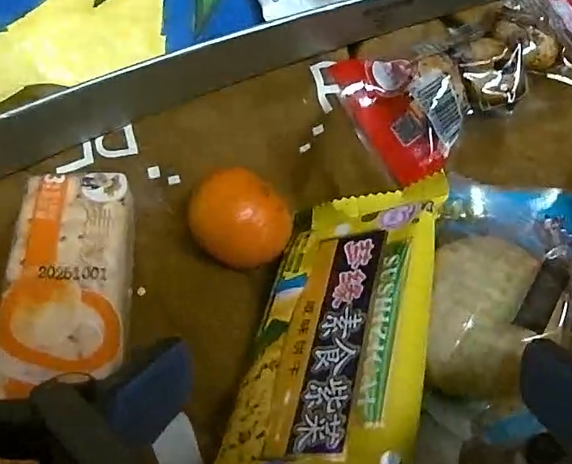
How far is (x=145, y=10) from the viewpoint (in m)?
0.239

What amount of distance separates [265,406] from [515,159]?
0.474 ft

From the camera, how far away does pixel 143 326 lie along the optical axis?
0.596 ft

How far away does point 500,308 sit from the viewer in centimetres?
16.2

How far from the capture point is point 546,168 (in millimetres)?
227

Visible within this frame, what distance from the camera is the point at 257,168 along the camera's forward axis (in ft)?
0.709

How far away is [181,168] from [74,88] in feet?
0.165

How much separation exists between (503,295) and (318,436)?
2.69 inches

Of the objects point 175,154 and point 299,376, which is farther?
point 175,154

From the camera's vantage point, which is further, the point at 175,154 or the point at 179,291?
the point at 175,154

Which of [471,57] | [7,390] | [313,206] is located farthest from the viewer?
[471,57]

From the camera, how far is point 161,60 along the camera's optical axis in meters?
0.190

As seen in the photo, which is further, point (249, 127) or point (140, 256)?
point (249, 127)

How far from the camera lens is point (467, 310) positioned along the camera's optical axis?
164 millimetres

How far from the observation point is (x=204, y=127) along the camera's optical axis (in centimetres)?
22.2

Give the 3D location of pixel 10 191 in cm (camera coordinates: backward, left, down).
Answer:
(-20.5, 10.2, -1.4)

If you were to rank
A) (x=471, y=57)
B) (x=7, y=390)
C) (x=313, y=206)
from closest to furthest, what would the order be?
1. (x=7, y=390)
2. (x=313, y=206)
3. (x=471, y=57)

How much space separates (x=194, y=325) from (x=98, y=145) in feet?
0.268

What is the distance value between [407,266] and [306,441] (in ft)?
0.179

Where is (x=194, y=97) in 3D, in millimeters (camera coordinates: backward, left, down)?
(-223, 35, -50)

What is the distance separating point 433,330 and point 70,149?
14.5 cm

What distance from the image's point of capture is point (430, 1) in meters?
0.226

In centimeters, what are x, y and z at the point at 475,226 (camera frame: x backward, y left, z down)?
(-17.9, -5.8, -0.1)
